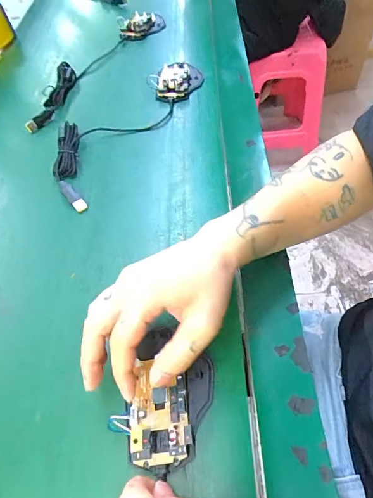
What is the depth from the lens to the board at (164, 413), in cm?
28.2
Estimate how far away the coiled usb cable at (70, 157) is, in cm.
48.9
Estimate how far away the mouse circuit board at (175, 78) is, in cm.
56.9
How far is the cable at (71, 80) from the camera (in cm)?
60.6
